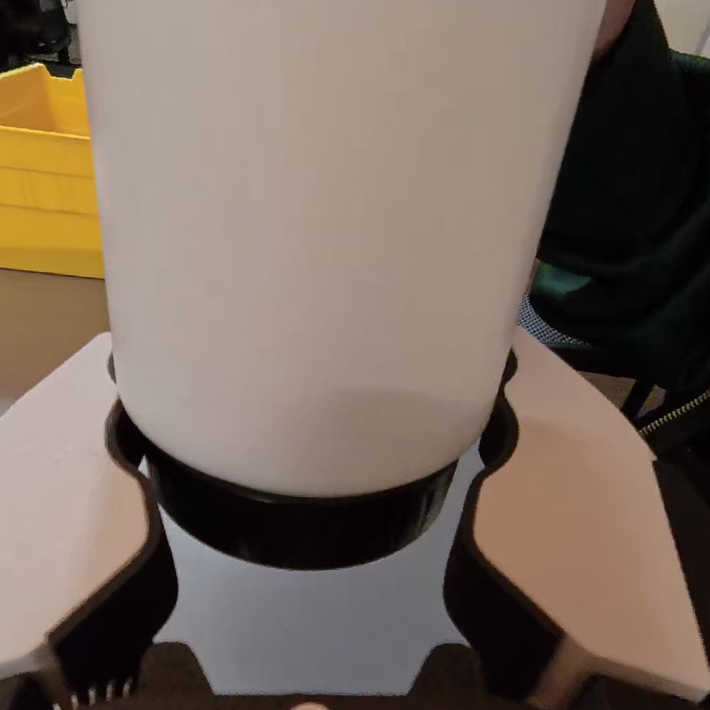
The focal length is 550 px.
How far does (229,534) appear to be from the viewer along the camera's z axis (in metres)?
0.09

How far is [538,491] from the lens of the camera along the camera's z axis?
8.2 cm

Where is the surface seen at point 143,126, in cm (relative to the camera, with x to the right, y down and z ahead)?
(-2.5, -2.6, 6.2)

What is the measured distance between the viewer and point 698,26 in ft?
9.30

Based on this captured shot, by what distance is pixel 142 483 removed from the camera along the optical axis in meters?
0.08

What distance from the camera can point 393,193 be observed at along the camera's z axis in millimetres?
63

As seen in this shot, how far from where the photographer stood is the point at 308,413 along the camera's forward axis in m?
0.07

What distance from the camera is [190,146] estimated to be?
0.200 ft

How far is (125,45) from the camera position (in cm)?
6.0

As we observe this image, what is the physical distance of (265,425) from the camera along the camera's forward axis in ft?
0.25

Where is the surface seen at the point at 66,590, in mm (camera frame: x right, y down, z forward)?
(-36, 29, 64)

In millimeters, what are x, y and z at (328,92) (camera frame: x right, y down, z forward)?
(-3, -27, 57)
